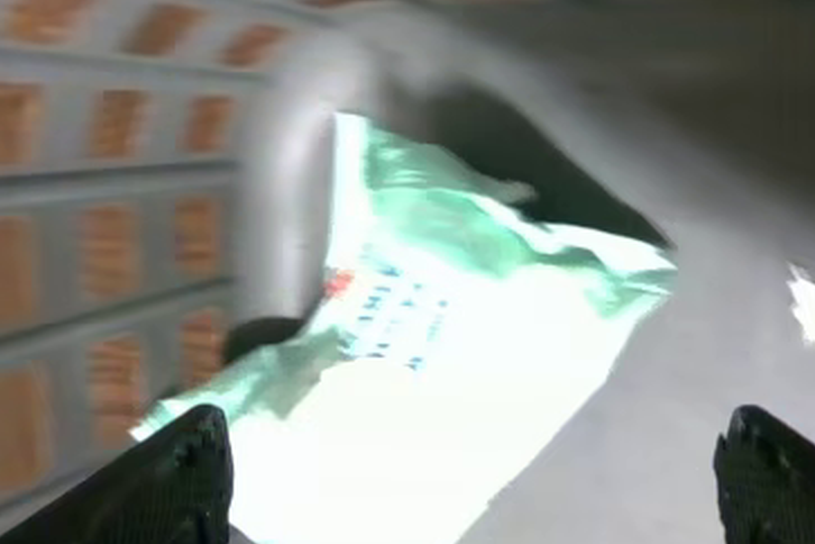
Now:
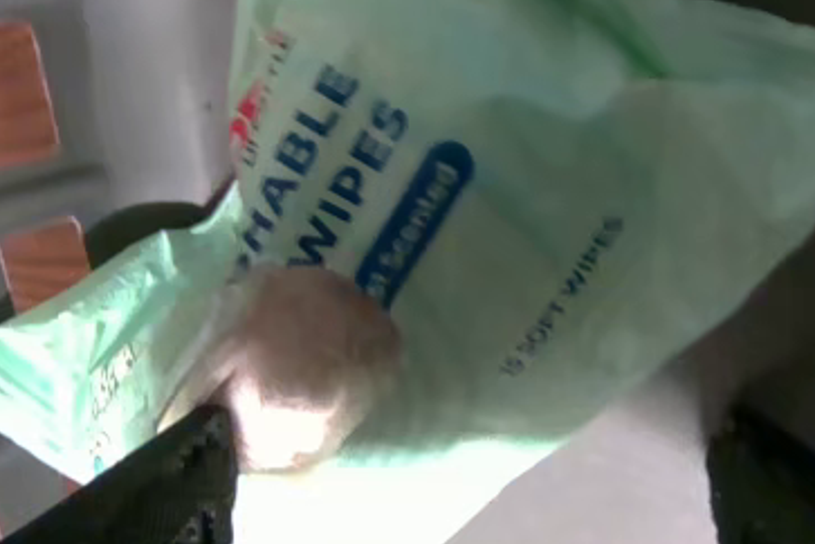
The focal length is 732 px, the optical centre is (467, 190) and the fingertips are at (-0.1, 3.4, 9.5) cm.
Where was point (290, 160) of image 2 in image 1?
[370, 307]
